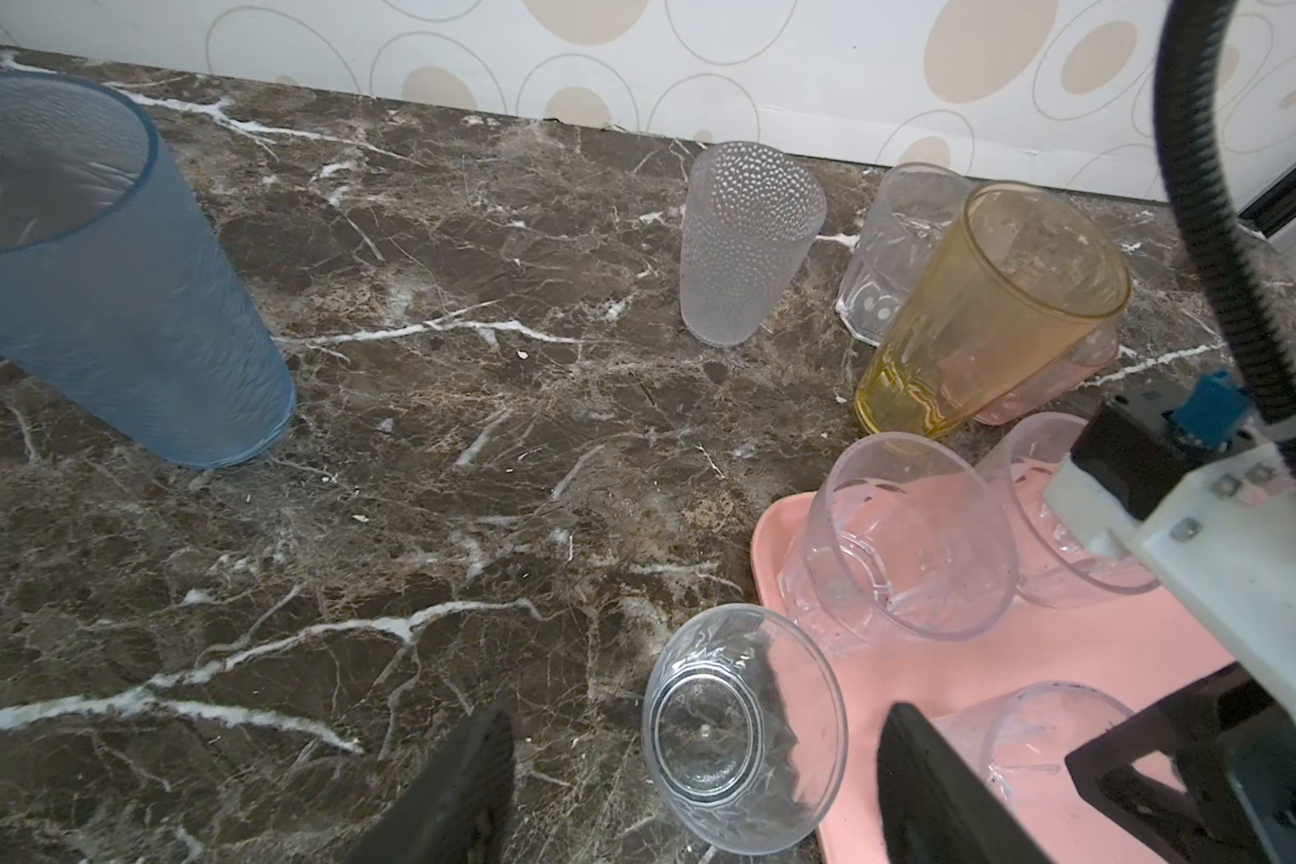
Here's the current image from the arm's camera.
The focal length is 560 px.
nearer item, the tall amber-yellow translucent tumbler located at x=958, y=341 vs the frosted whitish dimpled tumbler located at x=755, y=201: tall amber-yellow translucent tumbler
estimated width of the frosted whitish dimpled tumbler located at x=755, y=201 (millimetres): 69
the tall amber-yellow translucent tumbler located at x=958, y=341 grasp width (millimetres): 72
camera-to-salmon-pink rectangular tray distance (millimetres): 321
